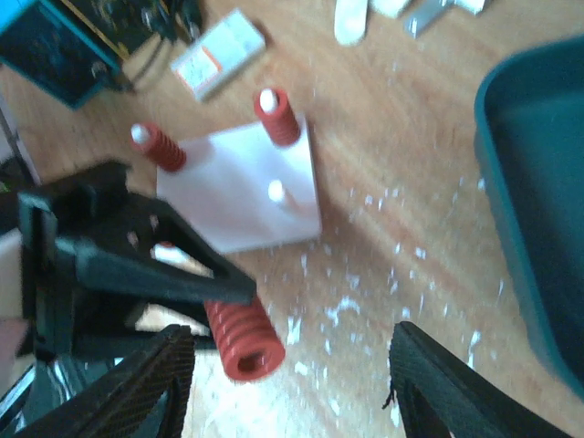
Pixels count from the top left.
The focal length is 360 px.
What is the direct line distance between the plate at 239,190 and the point at 284,169?
=> roughly 4.7 cm
What distance separates the large spring at 241,337 from the camera?
=> roughly 16.0 cm
Estimate depth: the point at 481,245.
=> roughly 27.8 cm
